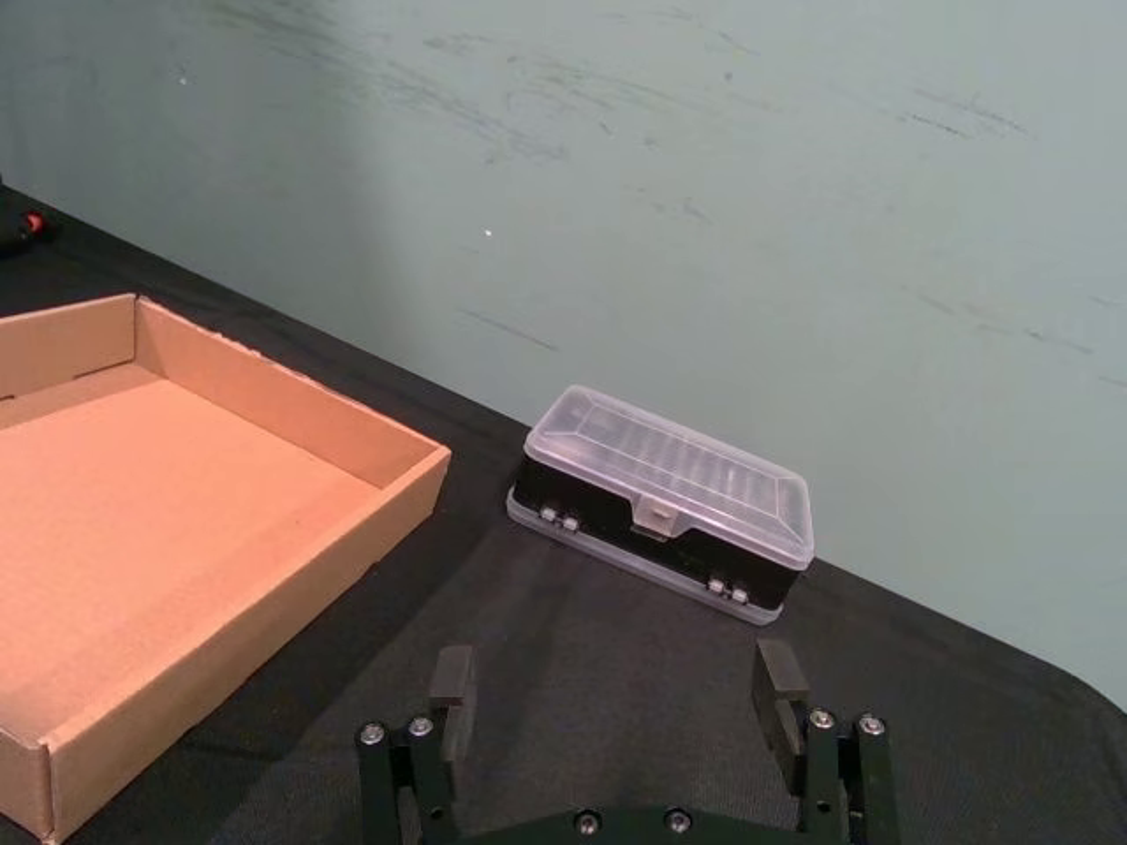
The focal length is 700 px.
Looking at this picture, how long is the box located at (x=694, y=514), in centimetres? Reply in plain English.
The object referred to as the box located at (x=694, y=514) is roughly 15.1 cm long.
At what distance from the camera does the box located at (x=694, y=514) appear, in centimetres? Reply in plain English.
The box located at (x=694, y=514) has a depth from the camera of 34.4 cm.
